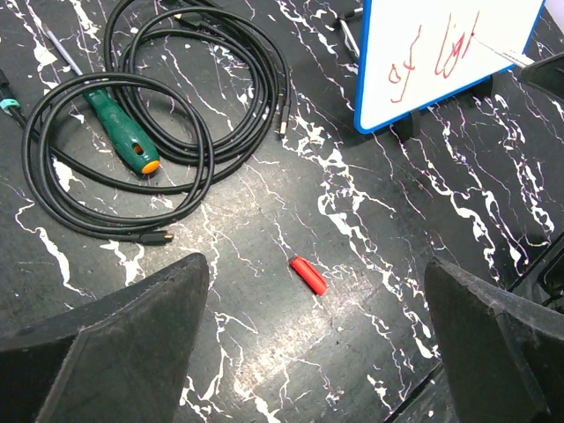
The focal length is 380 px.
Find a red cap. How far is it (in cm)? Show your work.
Location: (307, 275)
Opposite edges: (293, 257), (325, 292)
Span in pixels = sqrt((325 - 293)^2 + (292 - 257)^2) = 47 px
Actual span: about 4.4 cm
Distance from the camera = focal length * actual span / span in pixels = 380 * 4.4 / 47 = 35.6 cm
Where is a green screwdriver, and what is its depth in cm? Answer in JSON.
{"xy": [122, 132], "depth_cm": 31.3}
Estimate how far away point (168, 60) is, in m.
0.366
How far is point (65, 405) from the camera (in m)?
0.066
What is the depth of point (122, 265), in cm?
31.3
